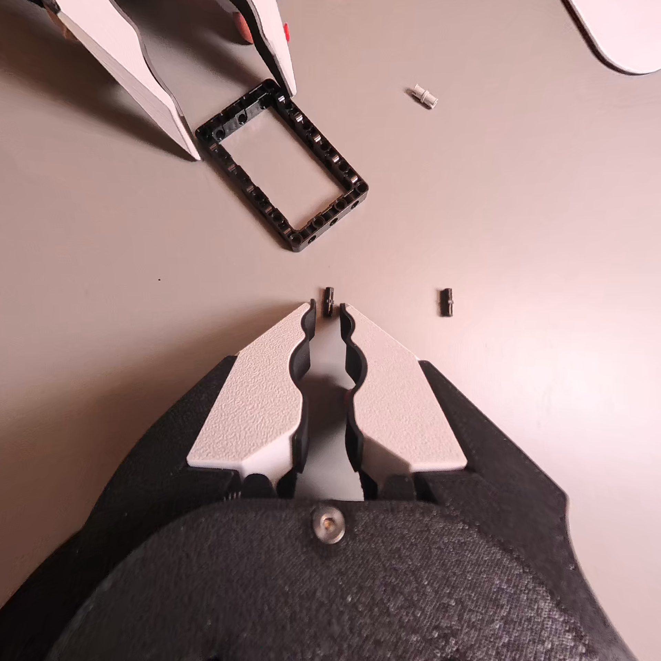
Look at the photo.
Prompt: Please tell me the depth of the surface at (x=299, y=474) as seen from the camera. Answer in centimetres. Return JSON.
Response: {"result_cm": 14.4}

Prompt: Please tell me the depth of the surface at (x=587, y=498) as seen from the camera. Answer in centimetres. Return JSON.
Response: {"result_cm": 15.3}

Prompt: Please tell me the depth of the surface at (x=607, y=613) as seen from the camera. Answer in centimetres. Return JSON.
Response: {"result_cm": 14.7}

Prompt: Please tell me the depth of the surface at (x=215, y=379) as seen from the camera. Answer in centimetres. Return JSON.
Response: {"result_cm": 8.6}

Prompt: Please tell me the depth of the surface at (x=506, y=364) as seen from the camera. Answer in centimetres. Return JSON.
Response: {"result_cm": 15.8}

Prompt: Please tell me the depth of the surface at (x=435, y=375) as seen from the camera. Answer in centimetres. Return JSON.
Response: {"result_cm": 8.8}

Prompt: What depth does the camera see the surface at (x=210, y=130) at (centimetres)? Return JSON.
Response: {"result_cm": 15.5}

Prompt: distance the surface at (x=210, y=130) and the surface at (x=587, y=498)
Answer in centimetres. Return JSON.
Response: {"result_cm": 29.2}

